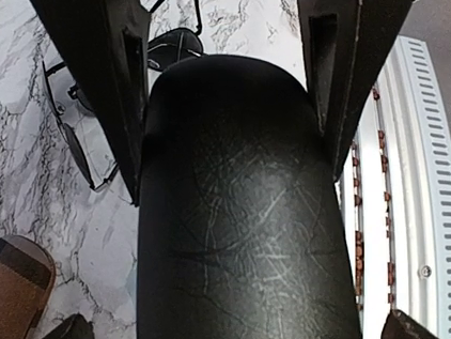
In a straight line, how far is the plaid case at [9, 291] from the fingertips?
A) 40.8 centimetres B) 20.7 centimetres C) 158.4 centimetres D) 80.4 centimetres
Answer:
B)
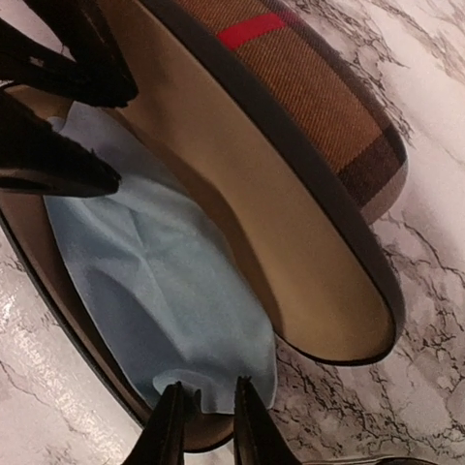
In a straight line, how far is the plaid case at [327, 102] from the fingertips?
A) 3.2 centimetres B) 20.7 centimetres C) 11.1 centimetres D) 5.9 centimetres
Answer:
C)
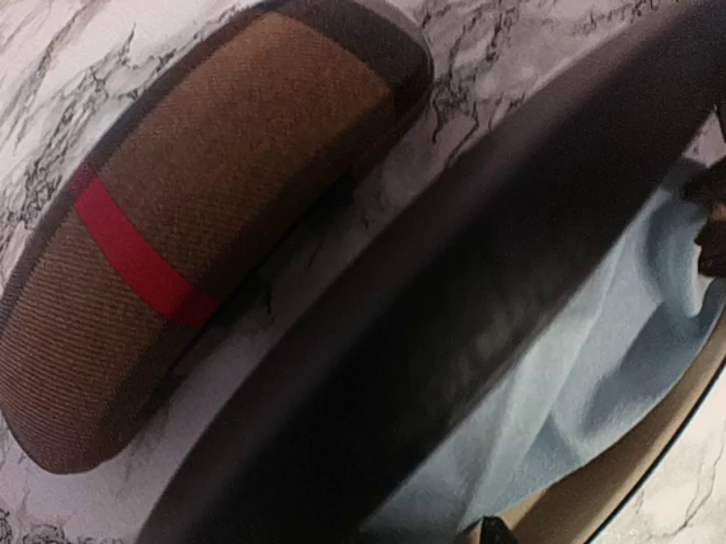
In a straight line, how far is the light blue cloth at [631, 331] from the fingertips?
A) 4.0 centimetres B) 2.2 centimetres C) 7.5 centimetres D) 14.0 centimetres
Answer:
C)
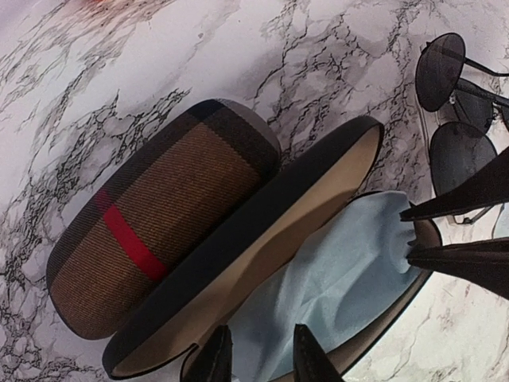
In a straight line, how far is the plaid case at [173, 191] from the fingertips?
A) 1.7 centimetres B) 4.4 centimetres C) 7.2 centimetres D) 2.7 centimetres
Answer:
C)
